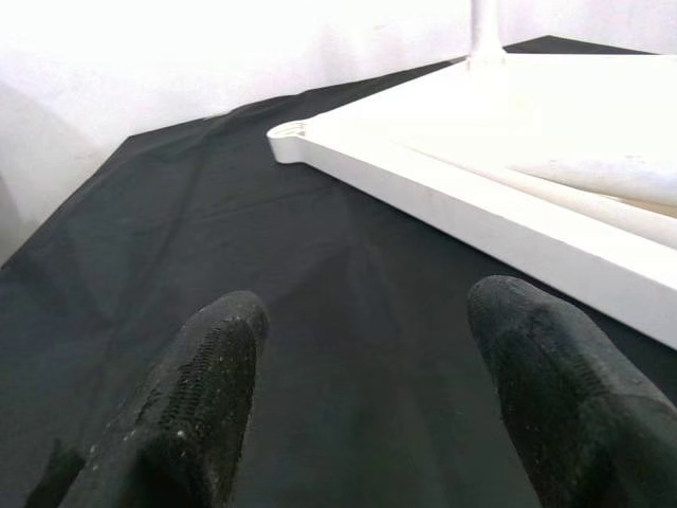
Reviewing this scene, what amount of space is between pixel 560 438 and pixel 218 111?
29.34 inches

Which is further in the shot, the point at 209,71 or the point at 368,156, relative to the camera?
the point at 209,71

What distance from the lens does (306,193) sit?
41.3 centimetres

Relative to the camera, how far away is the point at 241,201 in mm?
426

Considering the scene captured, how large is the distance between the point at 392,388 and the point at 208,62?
0.637 m

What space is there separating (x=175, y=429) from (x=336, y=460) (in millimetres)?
138

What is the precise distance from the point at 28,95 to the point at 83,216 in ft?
1.186

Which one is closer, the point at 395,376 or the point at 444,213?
the point at 395,376

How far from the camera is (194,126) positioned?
2.208 ft

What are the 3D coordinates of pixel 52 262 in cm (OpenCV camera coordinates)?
(-26.2, 0.9, 38.9)

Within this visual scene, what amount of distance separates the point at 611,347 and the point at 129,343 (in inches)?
11.28

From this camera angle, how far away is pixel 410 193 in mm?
316

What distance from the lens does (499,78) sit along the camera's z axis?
45.9 centimetres

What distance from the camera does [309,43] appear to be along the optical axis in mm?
684

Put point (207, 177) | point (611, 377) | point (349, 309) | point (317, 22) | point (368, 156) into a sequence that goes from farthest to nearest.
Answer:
point (317, 22) → point (207, 177) → point (368, 156) → point (349, 309) → point (611, 377)

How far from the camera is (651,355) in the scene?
193mm

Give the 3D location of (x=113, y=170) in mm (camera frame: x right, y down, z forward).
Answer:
(-298, -108, 562)

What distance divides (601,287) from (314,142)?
0.292 metres

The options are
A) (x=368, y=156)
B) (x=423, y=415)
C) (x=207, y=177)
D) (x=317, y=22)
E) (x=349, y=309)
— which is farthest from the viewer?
(x=317, y=22)

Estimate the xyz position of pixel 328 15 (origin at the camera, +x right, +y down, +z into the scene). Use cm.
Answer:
(-2.0, -36.8, 66.5)

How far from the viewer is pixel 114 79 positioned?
0.673m

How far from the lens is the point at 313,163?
1.439 feet
